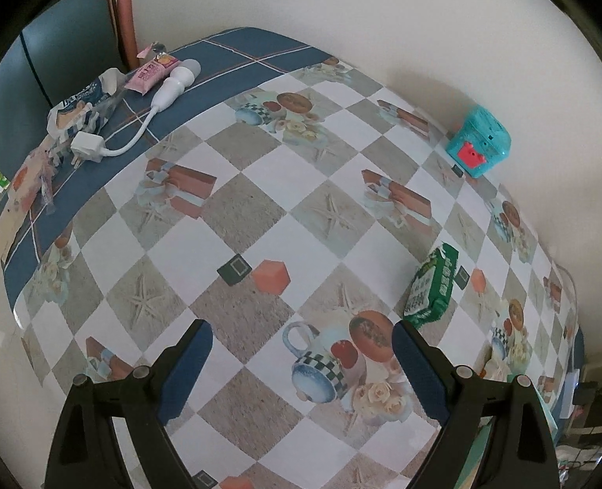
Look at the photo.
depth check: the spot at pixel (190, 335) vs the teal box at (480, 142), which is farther The teal box at (480, 142).
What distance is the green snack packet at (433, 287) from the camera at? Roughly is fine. About 173 millimetres.
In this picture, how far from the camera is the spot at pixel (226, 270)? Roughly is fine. About 195 millimetres.
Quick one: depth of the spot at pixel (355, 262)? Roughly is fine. About 216 millimetres.
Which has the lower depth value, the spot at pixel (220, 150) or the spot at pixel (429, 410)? The spot at pixel (429, 410).
